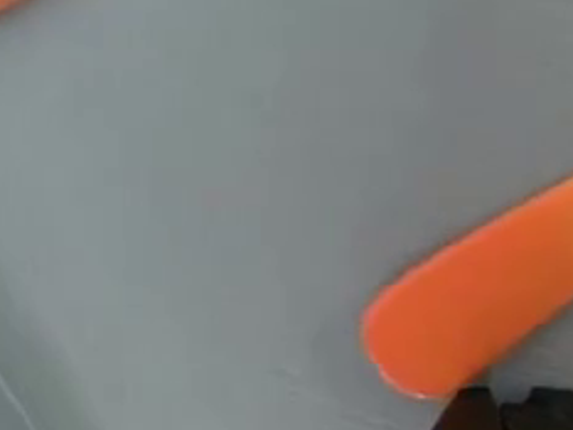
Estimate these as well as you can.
1. Camera distance of pixel (544, 207)? Answer in mm.
95 millimeters
2. Of the two, pixel (564, 281) and pixel (38, 254), which one is farther back?
pixel (38, 254)
3. is pixel (571, 84) further away than 70 millimeters from cam
Return a boolean.
true
4. Tell me the distance between the camera and pixel (330, 210). Answer in mm.
103 millimeters
5. Could you estimate how far pixel (1, 224) is from the camera? Answer in mm.
120 millimeters
6. What is the distance between the camera and pixel (261, 28)? Answer in mm.
101 millimeters
